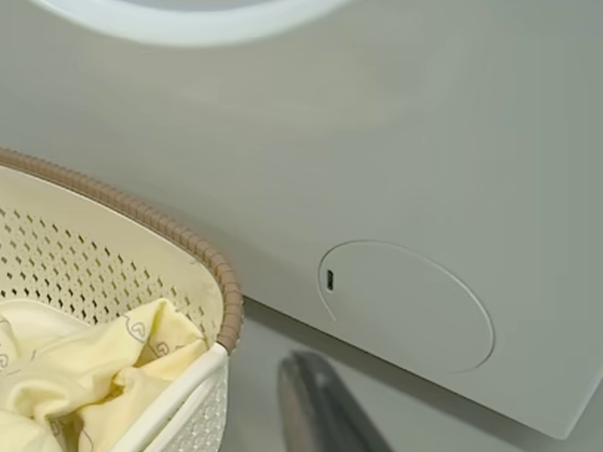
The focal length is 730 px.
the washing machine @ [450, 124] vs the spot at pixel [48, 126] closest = washing machine @ [450, 124]
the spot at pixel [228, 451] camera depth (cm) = 48.1
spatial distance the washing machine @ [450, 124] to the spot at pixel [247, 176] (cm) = 13.6
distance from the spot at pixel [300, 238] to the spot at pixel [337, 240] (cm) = 2.8
